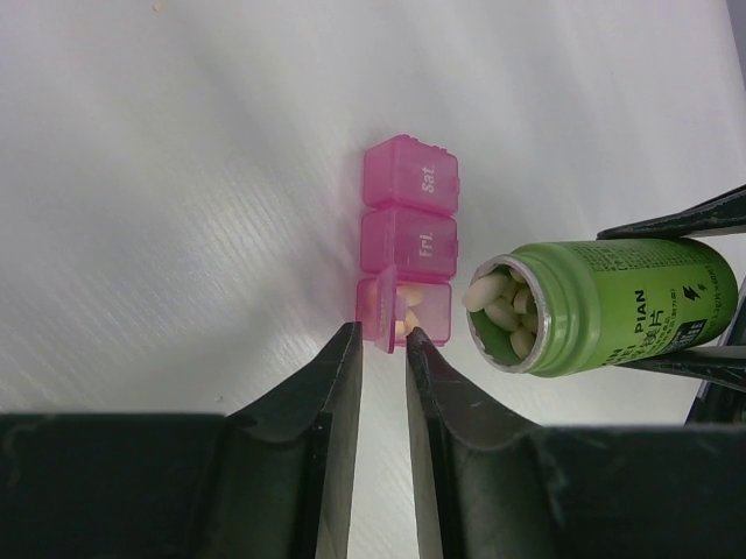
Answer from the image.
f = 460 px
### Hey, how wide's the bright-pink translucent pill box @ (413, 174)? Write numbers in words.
Three centimetres.

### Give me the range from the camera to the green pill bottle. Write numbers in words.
Fifteen centimetres.

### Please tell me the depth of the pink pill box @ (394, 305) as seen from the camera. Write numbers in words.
Seventeen centimetres.

